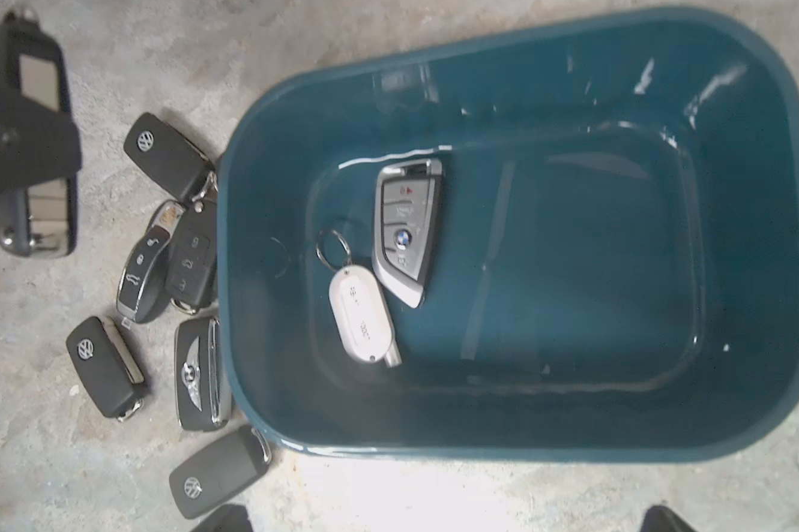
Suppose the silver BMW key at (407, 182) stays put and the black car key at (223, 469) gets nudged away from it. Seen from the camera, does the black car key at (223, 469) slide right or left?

Left.

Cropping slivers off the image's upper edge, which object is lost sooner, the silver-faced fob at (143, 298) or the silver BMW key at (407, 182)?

The silver BMW key.

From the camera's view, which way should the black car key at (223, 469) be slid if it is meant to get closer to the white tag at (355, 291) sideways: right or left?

Right.

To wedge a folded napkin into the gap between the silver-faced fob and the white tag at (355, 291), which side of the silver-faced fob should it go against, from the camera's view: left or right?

Right.

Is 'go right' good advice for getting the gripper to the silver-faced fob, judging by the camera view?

No.

